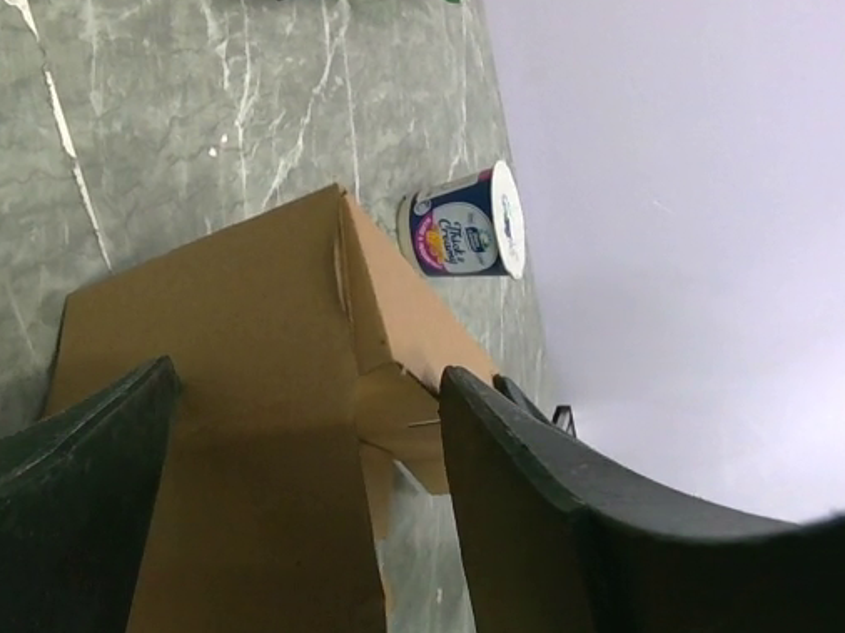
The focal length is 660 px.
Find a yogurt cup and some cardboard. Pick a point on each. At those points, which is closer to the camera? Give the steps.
Yogurt cup: pixel (460, 227), depth ≈ 38.2 cm
Cardboard: pixel (308, 341), depth ≈ 15.1 cm
Depths: 15.1 < 38.2
Closer: cardboard
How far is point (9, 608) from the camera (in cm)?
7.6
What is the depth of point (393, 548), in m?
0.357
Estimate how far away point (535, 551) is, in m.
0.080
